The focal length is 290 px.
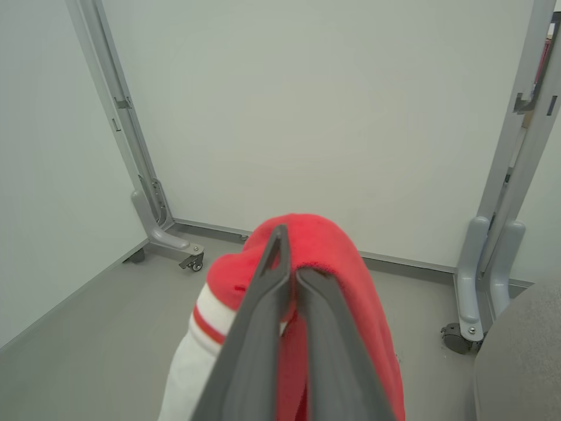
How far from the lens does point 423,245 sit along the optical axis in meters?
0.73

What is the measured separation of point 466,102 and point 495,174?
6.57 inches

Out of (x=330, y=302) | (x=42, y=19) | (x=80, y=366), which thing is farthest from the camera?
(x=80, y=366)

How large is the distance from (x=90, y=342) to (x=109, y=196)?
388mm

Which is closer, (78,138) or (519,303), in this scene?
(519,303)

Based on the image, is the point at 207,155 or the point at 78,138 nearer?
the point at 78,138

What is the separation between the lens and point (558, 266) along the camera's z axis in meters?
0.61

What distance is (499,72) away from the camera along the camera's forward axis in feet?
1.64

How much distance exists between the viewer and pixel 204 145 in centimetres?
83.4

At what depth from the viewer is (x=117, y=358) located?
2.241ft

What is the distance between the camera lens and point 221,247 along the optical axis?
100.5cm

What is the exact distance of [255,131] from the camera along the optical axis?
0.75m

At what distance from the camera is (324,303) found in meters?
0.07

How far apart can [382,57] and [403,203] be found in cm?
32.9

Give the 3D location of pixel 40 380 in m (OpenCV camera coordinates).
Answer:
(-0.563, 0.400, 0.648)

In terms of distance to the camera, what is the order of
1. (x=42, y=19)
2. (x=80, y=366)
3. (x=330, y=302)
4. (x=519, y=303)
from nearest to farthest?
(x=330, y=302) → (x=519, y=303) → (x=42, y=19) → (x=80, y=366)

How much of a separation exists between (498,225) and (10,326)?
112.9 cm

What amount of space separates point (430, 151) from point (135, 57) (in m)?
0.79

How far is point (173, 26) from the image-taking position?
2.255 feet

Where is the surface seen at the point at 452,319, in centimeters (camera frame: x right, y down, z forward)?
(41.3, 26.2, 67.8)

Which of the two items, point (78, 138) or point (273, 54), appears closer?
point (273, 54)

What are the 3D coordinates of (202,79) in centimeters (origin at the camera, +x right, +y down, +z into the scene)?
(-20.0, -33.6, 73.2)

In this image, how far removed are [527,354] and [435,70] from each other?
484 millimetres
